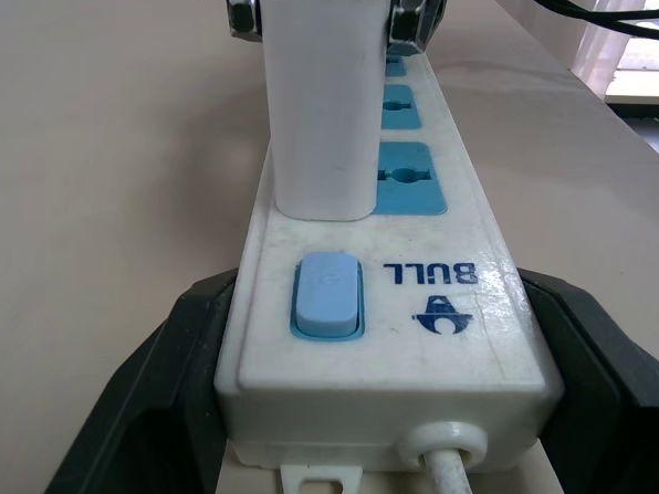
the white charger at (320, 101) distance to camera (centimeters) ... 8.4
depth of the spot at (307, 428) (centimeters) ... 7.6
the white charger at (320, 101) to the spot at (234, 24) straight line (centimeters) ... 2.1
